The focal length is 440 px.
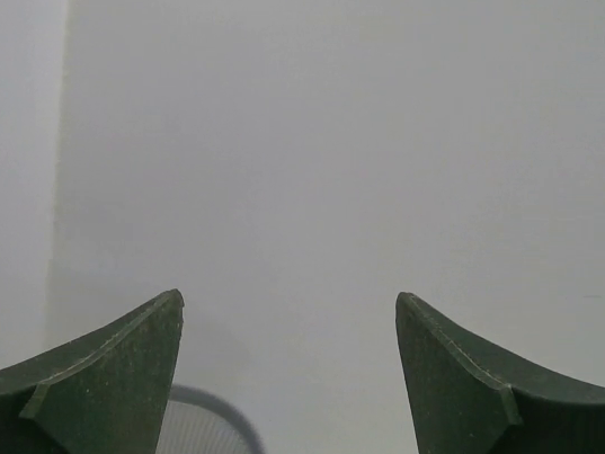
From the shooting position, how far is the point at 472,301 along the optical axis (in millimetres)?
424

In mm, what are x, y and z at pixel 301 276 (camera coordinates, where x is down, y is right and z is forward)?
(53, -1, 470)

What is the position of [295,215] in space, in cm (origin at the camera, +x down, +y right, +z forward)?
(-1.1, -0.7, 45.4)

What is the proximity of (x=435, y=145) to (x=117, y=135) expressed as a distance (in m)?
0.331

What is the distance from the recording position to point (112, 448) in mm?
94

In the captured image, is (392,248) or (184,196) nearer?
(392,248)

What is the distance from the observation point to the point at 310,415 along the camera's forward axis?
51.5 centimetres

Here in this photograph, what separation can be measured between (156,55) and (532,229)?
39.7 centimetres

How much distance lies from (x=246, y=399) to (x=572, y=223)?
40.6 centimetres

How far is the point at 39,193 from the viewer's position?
47.6 cm

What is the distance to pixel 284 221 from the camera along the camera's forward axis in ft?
1.507

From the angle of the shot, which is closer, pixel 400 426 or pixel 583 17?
pixel 583 17

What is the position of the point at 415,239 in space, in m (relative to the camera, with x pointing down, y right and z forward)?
(0.012, 0.109, 0.425)

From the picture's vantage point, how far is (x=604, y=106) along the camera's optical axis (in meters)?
0.353

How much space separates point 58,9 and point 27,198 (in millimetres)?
188

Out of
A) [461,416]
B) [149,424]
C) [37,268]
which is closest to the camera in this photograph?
[461,416]

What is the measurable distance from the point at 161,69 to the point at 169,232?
0.565 ft

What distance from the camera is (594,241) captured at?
38.0 cm

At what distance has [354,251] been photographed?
0.446m

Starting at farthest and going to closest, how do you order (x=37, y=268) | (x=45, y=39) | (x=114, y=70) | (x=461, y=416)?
(x=37, y=268), (x=114, y=70), (x=45, y=39), (x=461, y=416)

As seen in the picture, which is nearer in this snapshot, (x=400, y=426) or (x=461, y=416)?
(x=461, y=416)

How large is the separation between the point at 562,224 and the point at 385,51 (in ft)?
0.716

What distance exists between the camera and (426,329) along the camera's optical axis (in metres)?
0.110
